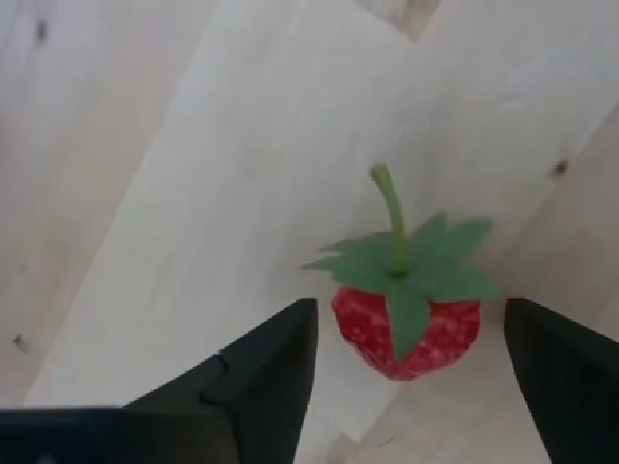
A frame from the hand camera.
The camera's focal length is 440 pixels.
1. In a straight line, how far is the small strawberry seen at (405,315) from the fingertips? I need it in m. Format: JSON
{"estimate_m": 0.01}
